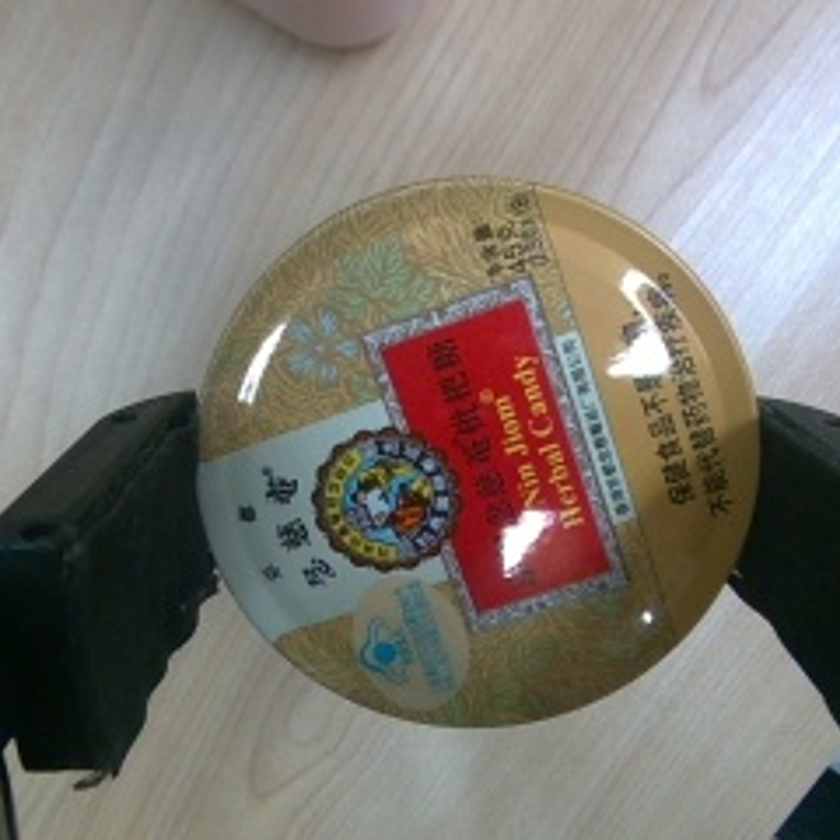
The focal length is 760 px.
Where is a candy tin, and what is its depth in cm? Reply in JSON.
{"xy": [477, 446], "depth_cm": 8.9}
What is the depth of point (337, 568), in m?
0.092
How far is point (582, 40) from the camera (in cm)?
18.0
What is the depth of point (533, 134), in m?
0.184
